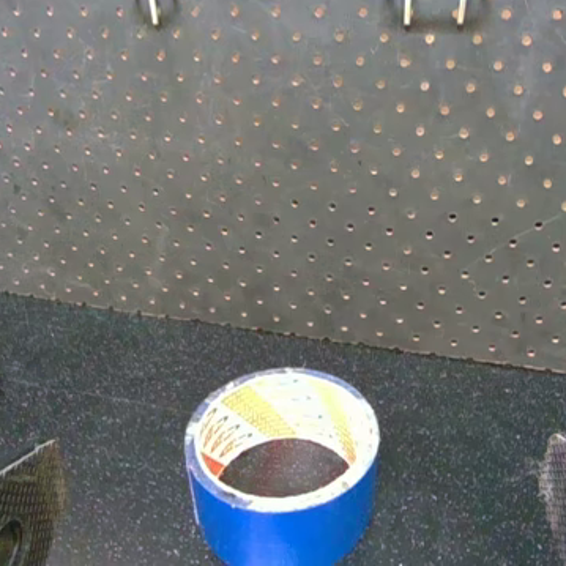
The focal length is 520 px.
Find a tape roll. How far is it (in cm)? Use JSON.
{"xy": [283, 429], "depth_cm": 29.6}
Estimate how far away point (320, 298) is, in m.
0.375
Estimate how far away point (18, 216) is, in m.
0.412
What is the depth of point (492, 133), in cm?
29.8
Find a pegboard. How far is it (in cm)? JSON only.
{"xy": [500, 189], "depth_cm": 31.0}
